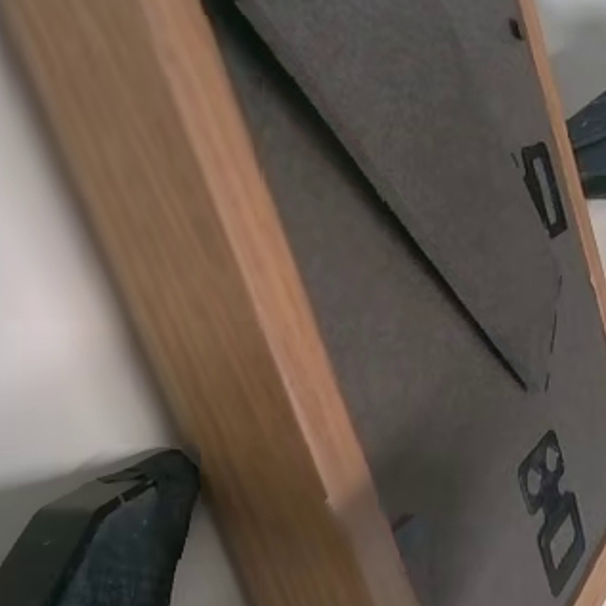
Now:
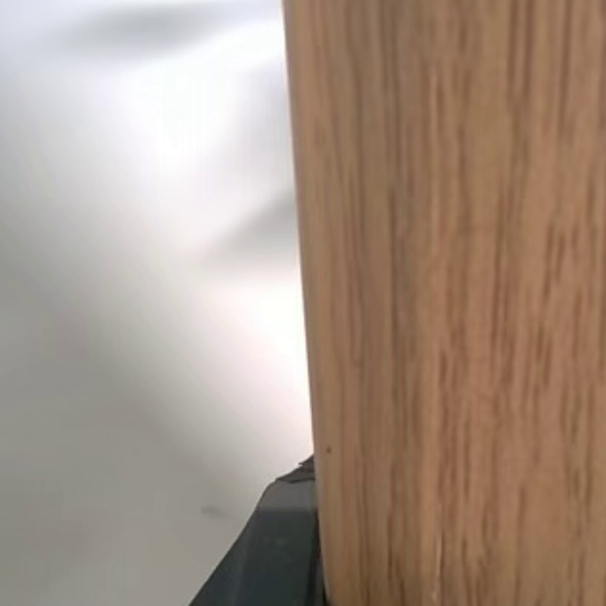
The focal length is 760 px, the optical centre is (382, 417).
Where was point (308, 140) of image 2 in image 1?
moved
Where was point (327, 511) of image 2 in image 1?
moved
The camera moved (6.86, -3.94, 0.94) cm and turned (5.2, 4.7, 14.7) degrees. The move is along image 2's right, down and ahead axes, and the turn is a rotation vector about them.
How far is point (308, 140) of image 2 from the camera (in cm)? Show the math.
Same point in image 1: it moved, so can't triangulate
Depth by eye ≈ 5.2 cm
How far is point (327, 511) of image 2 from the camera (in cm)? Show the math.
Same point in image 1: it moved, so can't triangulate
Depth by eye ≈ 6.0 cm
